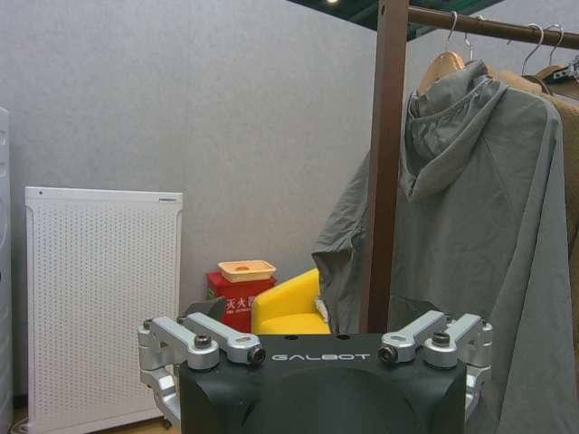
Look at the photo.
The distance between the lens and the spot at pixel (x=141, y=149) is one hundred seventy-one centimetres.
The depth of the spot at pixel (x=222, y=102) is one hundred eighty-eight centimetres.
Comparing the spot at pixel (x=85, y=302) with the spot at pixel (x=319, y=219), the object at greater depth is the spot at pixel (x=319, y=219).
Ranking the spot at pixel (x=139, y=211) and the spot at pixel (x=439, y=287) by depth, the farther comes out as the spot at pixel (x=139, y=211).
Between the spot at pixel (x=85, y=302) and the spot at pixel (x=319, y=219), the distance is one hundred thirty-seven centimetres.
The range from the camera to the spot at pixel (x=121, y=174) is one hundred sixty-nine centimetres.
